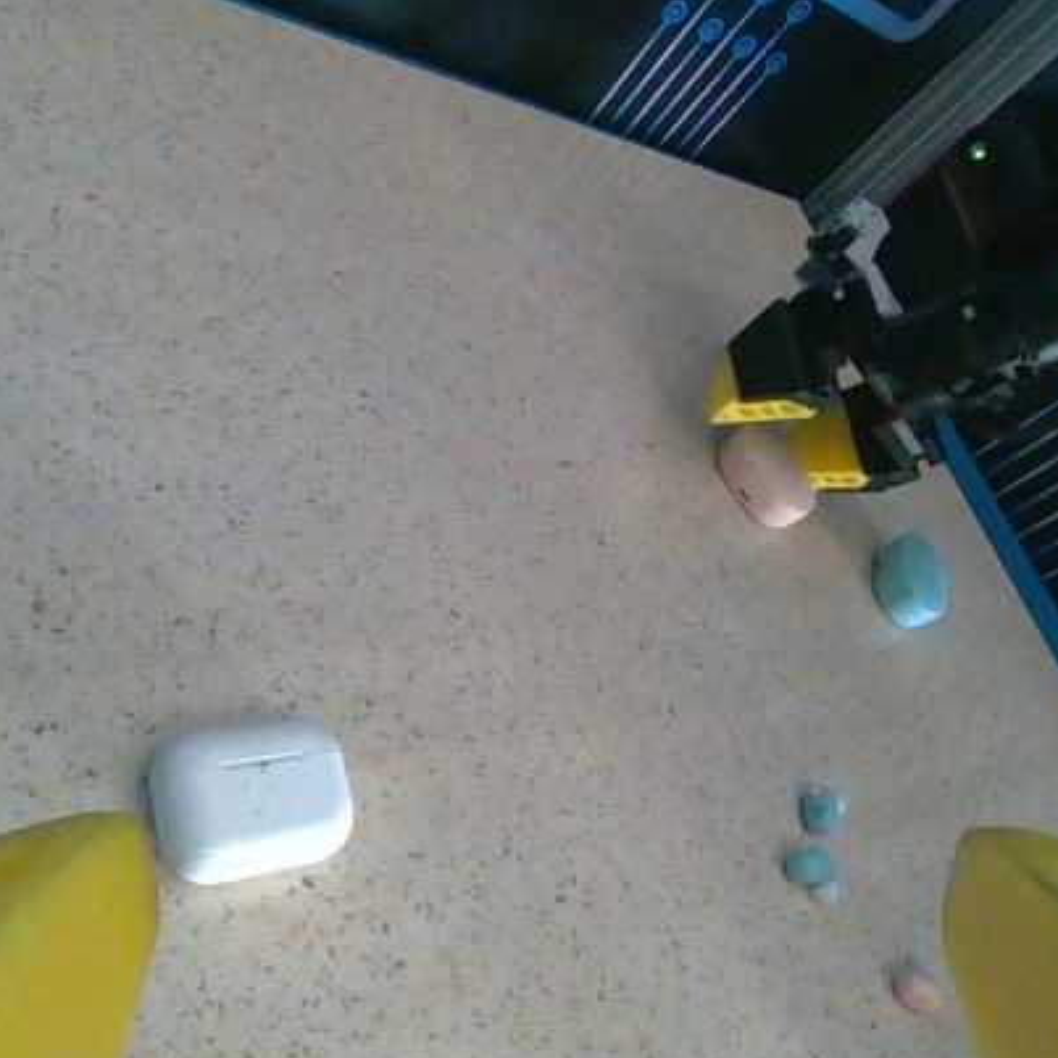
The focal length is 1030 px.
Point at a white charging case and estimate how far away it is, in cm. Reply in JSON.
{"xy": [251, 798], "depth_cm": 29.6}
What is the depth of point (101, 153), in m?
0.426
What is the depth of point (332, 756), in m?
0.319
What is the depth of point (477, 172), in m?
0.594
